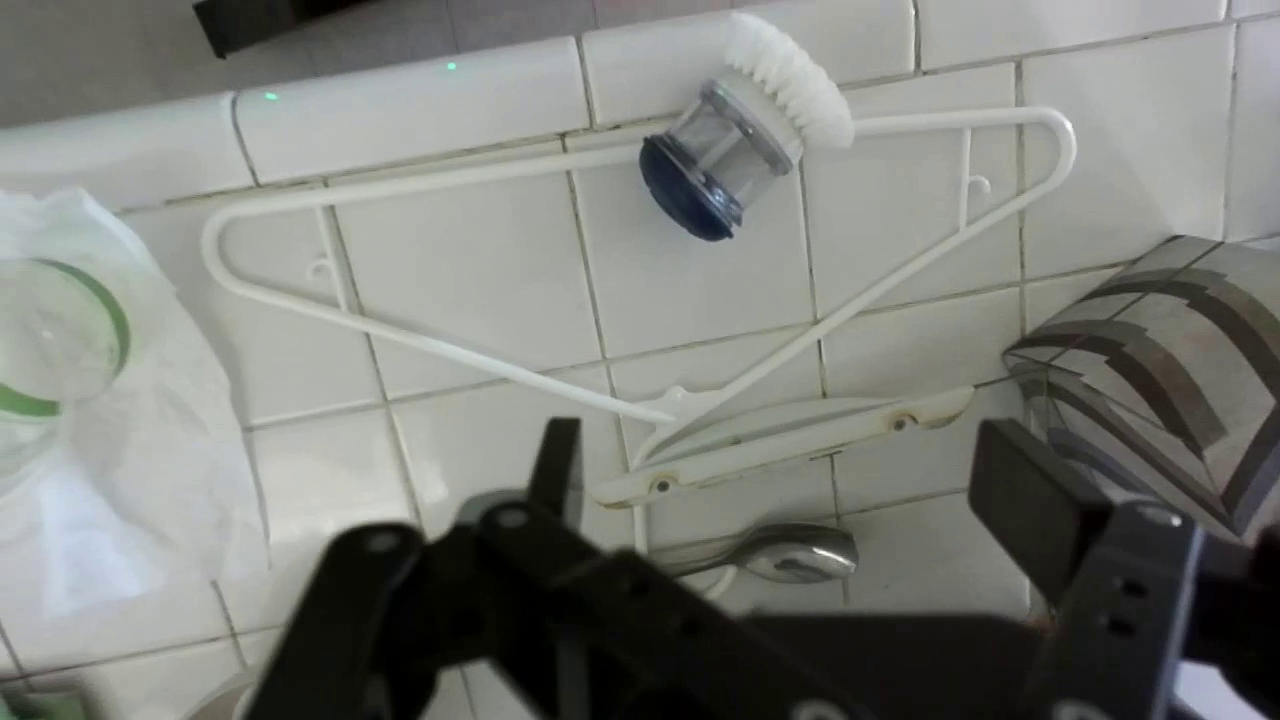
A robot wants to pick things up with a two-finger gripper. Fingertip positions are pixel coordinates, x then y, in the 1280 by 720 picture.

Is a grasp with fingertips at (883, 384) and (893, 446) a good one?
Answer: Yes

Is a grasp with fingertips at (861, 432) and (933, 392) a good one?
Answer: No

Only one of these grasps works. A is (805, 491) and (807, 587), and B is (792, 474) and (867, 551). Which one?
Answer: A

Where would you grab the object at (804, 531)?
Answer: [[771, 502], [772, 586]]

